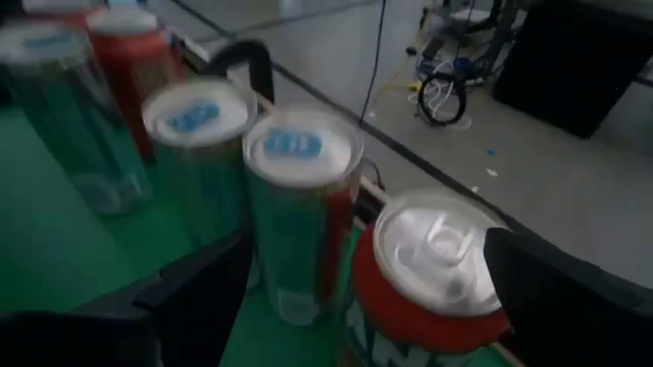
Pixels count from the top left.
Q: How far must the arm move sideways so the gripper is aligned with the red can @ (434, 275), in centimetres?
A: Right 2.5 cm.
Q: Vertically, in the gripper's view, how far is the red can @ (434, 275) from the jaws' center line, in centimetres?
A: Down 1.3 cm.
